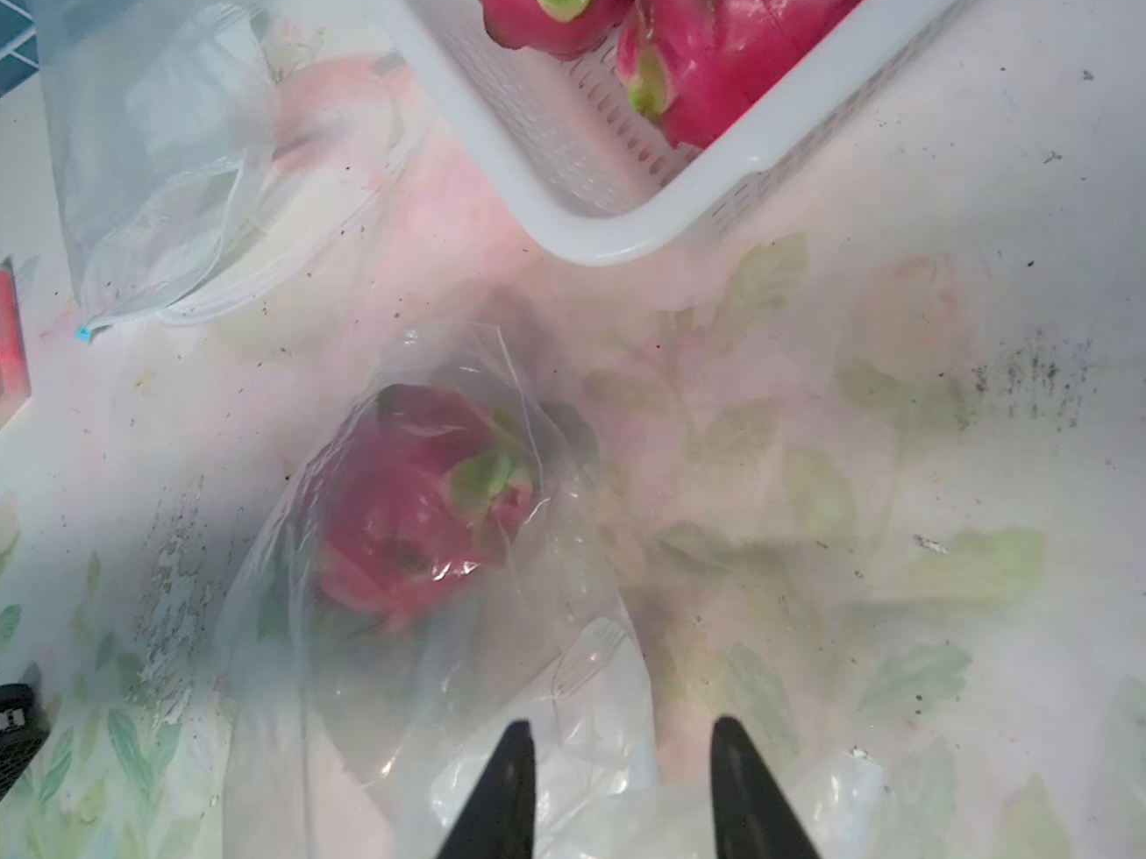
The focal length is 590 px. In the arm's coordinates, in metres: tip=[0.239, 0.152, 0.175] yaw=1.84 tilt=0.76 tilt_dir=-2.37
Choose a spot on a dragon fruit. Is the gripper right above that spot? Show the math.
Dragon fruit: at (423, 516)
Spot straight below the gripper: (778, 613)
Error right in the picture ≈ -0.135 m
Error up in the picture ≈ 0.035 m
Picture right, in the arm's axes = (cos(yaw), sin(yaw)) = (cos(1.84), sin(1.84)) = (-0.266, 0.964)
Picture up, in the arm's axes = (-sin(yaw), cos(yaw)) = (-0.964, -0.266)
Move = error right · picture right + error up · picture up = -0.135 · (-0.266, 0.964) + 0.035 · (-0.964, -0.266) = (0.002, -0.139) m
Goal = tip + move = (0.239, 0.152) + (0.002, -0.139) = (0.241, 0.013) m
Length of the move = √(0.002² + (-0.139)²) = 0.139 m
Lined up (within 0.02 m)? 0.139 ≥ 0.02, so no
